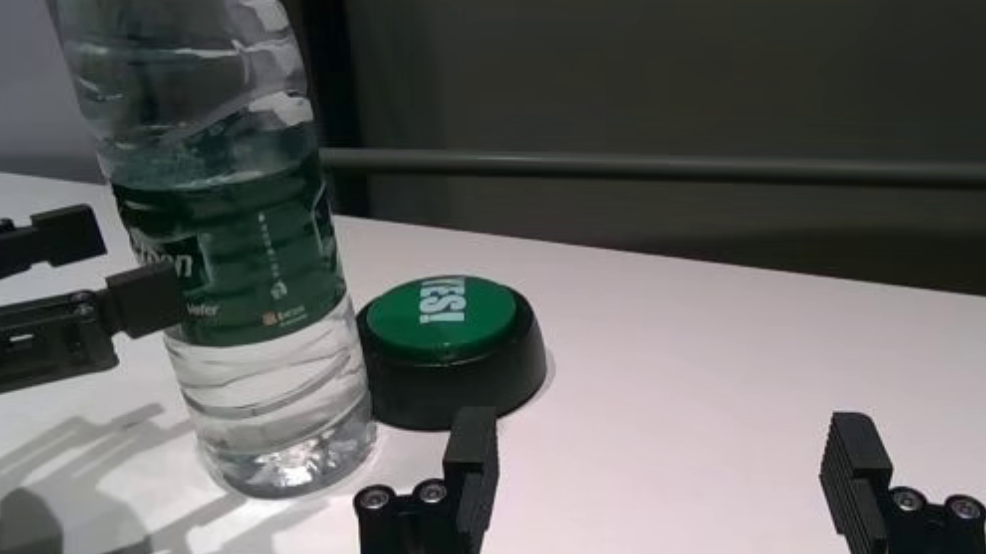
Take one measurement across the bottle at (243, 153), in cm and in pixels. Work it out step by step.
True size: about 5.9 cm
Edges: (116, 196), (313, 130)
Size in pixels = sqrt((313 - 116)^2 + (196 - 130)^2) = 208 px
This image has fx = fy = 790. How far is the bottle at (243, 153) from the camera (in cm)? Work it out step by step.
Depth = focal length * true size / size in pixels = 790 * 5.9 / 208 = 22.4 cm
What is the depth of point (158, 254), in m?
0.23
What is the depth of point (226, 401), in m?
0.26
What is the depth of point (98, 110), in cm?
21.3
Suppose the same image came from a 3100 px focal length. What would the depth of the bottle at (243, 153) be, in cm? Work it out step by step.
Depth = focal length * true size / size in pixels = 3100 * 5.9 / 208 = 87.9 cm
